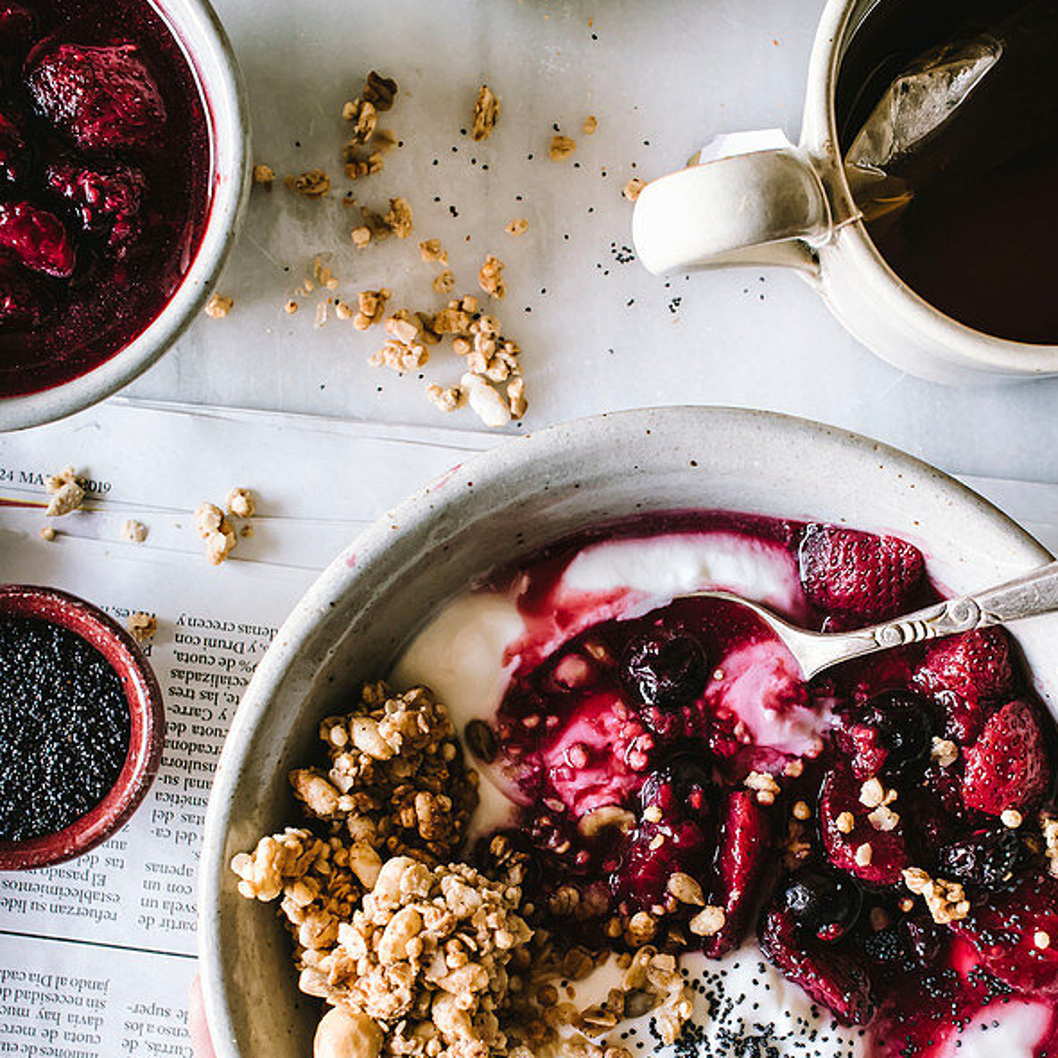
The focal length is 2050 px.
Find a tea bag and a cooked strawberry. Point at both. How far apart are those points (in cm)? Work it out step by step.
Tea bag: pixel (962, 103), depth ≈ 39.1 cm
Cooked strawberry: pixel (741, 867), depth ≈ 37.6 cm
Difference across the image ≈ 15.1 cm
Depth difference = 39.1 − 37.6 = 1.5 cm
Total distance = √(difference across the image² + depth difference²) = √(15.1² + 1.5²) = 15.2 cm
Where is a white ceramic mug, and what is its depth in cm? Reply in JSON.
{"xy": [811, 171], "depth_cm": 35.8}
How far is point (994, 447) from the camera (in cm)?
42.3
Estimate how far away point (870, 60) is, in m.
0.398
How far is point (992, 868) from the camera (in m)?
0.380
